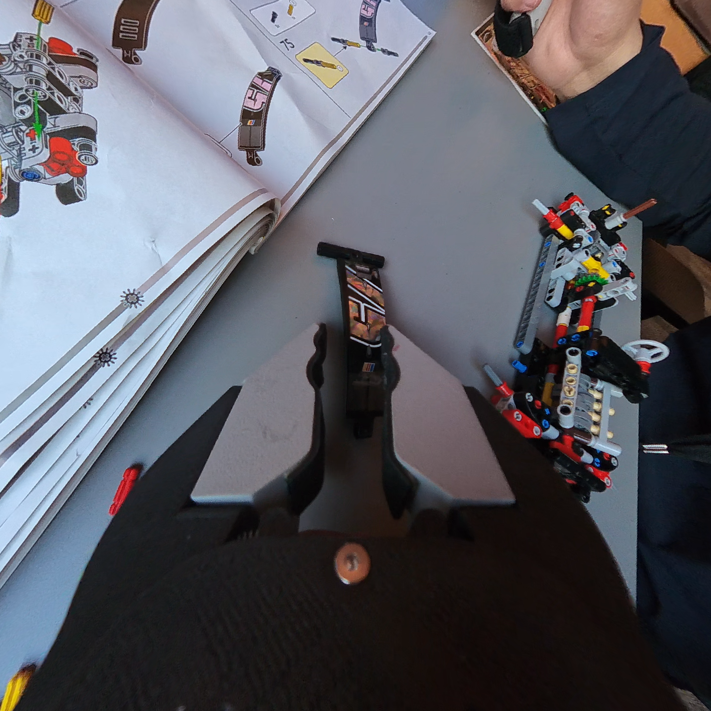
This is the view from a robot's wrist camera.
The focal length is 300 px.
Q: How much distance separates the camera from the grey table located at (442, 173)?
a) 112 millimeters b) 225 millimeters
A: b)
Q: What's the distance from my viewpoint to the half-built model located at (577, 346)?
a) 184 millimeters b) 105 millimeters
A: a)
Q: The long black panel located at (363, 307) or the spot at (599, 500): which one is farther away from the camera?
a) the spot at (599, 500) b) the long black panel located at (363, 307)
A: a)
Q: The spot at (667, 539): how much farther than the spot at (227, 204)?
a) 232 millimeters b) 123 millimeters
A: b)
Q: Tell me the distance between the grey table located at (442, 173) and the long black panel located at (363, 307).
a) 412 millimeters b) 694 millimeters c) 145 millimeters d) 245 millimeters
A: c)
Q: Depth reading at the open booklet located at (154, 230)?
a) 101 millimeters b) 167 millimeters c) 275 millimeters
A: a)
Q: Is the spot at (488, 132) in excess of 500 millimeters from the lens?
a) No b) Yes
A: a)
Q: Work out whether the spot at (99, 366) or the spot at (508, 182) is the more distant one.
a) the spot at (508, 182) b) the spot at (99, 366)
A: a)
